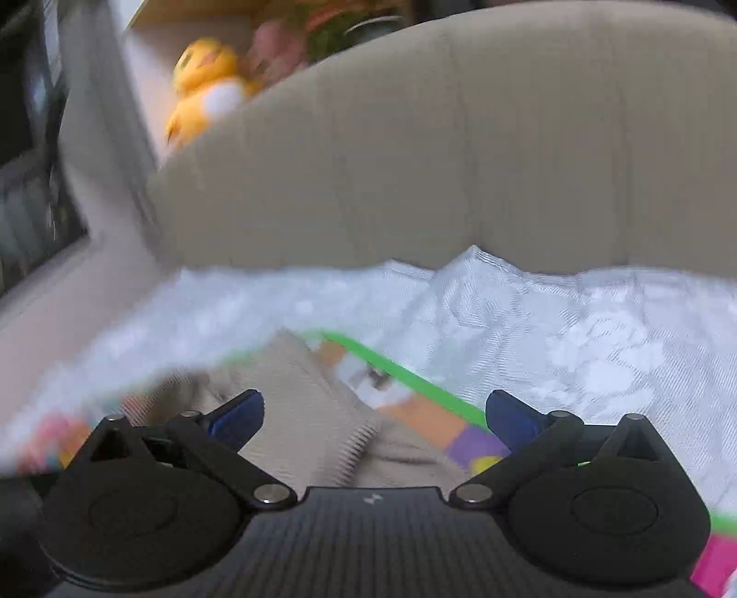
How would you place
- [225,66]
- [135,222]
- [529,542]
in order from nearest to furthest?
[529,542], [225,66], [135,222]

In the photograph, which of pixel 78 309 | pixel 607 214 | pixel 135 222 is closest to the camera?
pixel 607 214

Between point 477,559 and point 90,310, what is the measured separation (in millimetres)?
1828

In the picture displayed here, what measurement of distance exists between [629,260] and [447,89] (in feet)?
0.907

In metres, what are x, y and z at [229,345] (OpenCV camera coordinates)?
(-0.197, 0.045, 0.441)

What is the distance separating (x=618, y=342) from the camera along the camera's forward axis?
245 millimetres

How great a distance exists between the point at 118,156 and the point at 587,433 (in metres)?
1.907

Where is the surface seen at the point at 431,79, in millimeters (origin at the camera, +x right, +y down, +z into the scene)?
(65, -261, 316)

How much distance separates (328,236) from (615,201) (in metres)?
0.402

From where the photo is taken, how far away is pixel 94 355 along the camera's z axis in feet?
1.927

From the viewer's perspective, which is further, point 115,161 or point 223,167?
point 115,161

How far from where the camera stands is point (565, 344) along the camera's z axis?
26.6 cm

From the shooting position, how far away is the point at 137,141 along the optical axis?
3.702ft

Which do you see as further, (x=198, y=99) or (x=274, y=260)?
(x=198, y=99)

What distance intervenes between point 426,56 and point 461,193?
17.0 centimetres

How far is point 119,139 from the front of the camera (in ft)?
3.780

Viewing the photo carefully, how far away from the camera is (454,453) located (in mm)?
215

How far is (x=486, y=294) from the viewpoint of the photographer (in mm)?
345

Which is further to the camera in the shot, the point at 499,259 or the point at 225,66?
the point at 225,66

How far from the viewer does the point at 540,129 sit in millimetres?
286

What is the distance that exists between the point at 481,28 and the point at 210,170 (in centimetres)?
55.9

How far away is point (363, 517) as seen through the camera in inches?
1.99

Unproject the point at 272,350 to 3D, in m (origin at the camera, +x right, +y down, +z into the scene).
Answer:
(-0.092, 0.035, 0.306)
